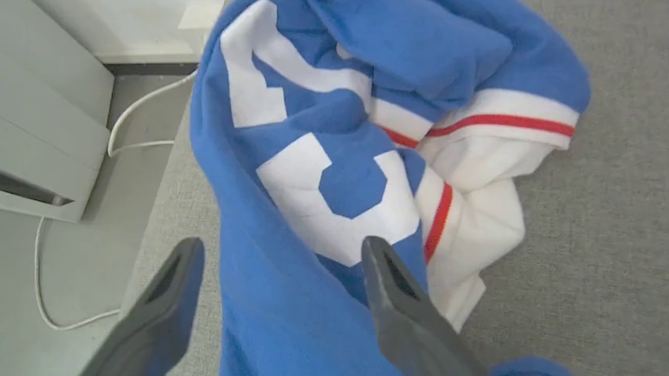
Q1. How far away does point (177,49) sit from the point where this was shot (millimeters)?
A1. 807 mm.

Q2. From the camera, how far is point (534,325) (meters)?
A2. 0.176 m.

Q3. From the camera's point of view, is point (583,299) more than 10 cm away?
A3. Yes.

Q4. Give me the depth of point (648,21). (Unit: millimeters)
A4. 224 mm.

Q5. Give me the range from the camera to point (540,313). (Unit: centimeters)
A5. 17.7 cm.

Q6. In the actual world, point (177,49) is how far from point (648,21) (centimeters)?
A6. 79.9 cm.

